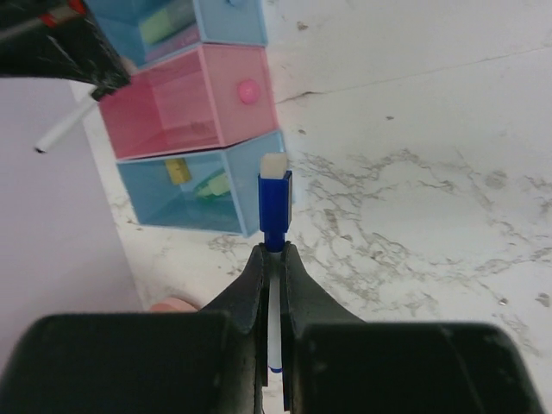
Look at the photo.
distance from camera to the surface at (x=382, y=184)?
277 millimeters.

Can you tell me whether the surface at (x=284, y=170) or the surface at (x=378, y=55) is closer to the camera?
The surface at (x=284, y=170).

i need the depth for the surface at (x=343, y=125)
279 millimeters.

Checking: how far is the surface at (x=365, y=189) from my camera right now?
287 millimeters.

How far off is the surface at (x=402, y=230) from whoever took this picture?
280 millimeters.

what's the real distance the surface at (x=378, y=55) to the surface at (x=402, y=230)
138 millimeters.

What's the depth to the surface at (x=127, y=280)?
579 millimeters.

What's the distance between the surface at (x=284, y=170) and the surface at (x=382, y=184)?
170 millimeters.

